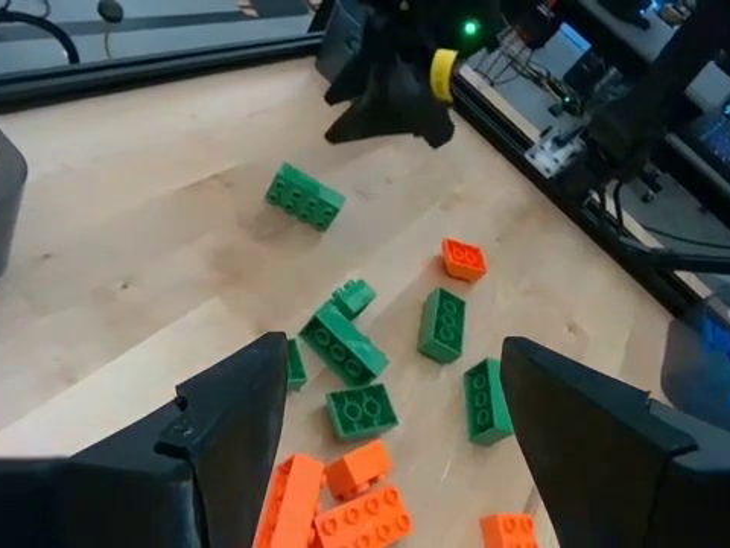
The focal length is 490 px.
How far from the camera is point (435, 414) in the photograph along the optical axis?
401 millimetres

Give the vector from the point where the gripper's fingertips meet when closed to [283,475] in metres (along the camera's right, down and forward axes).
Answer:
(-0.056, 0.103, 0.189)

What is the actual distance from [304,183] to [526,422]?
36.9cm

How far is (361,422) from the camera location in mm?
346

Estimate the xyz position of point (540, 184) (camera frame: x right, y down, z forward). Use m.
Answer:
(0.263, -0.134, 0.750)

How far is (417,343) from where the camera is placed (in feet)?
1.427

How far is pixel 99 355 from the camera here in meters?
0.296

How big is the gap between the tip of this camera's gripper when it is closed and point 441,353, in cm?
32.6

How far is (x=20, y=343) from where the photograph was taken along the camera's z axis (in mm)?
277

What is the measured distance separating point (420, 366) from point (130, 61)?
37.1 centimetres

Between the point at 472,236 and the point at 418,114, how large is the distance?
10.47 inches

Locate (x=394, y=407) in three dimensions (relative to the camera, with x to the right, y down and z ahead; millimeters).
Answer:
(23, 104, 385)

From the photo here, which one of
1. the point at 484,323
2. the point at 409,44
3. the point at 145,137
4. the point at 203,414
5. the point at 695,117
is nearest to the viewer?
the point at 203,414

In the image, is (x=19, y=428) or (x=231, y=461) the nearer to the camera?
(x=231, y=461)

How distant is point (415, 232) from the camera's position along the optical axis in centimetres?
53.1

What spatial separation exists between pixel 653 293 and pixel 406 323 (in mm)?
479

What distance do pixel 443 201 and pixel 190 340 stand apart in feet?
1.184

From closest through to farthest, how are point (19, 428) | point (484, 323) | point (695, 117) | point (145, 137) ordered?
point (19, 428) < point (145, 137) < point (484, 323) < point (695, 117)

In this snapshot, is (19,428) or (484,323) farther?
(484,323)

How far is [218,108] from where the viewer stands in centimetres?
48.5

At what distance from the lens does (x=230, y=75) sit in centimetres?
52.7

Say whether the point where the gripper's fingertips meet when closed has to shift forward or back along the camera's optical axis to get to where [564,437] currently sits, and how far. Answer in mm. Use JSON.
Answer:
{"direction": "back", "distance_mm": 28}

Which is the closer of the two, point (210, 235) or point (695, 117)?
point (210, 235)

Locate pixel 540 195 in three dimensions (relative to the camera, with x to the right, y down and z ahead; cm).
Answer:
(26.0, -11.6, 74.1)

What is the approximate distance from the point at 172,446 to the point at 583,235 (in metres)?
0.759

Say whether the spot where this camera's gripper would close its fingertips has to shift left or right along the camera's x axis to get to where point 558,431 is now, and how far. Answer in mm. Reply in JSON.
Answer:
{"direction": "right", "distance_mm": 26}

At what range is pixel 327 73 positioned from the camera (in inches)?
24.44
